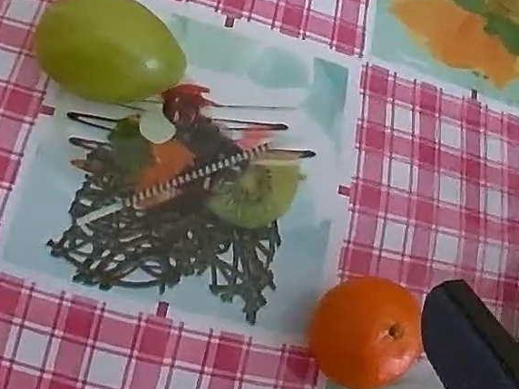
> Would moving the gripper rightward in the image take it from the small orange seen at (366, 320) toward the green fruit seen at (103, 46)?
no
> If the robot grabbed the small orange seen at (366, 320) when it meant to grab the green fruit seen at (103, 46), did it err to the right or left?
right
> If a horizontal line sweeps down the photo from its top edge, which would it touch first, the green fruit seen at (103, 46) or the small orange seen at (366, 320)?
the green fruit
